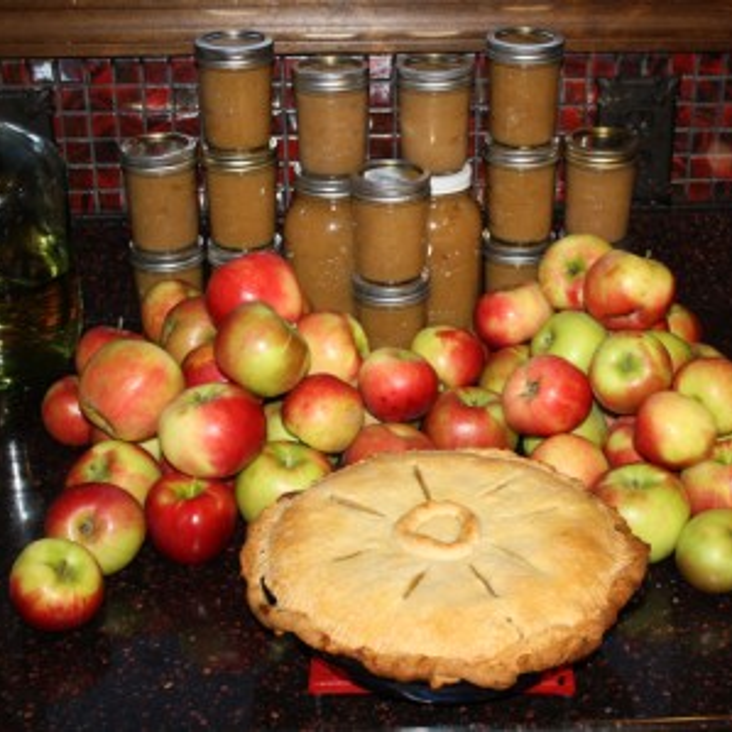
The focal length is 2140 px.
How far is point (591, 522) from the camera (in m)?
1.59
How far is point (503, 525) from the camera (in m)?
1.59
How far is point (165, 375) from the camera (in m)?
1.74
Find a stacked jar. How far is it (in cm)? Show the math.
Position in the image: (520, 143)
Edges: (500, 285), (527, 28)
Apparent size = √((527 − 500)² + (285 − 28)²) = 258 px
Physical size ≈ 22.7 cm
Distance = focal length × physical size ÷ apparent size = 2140 × 22.7 ÷ 258 = 188.3 cm
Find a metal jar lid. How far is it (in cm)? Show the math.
Position in the image: (233, 50)
Edges: (194, 50), (272, 47)
Apparent size = √((272 − 194)² + (50 − 47)²) = 78 px
Physical size ≈ 6.7 cm
Distance = focal length × physical size ÷ apparent size = 2140 × 6.7 ÷ 78 = 183.8 cm
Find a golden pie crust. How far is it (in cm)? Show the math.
Position in the image: (446, 569)
Edges: (241, 559), (642, 569)
Apparent size = √((642 − 241)² + (569 − 559)²) = 401 px
Physical size ≈ 29.1 cm
Distance = focal length × physical size ÷ apparent size = 2140 × 29.1 ÷ 401 = 155.3 cm
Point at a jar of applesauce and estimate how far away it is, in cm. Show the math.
Position in the image: (454, 250)
Edges: (451, 324), (456, 172)
Apparent size = √((456 − 451)² + (324 − 172)²) = 152 px
Physical size ≈ 13.5 cm
Distance = focal length × physical size ÷ apparent size = 2140 × 13.5 ÷ 152 = 190.1 cm
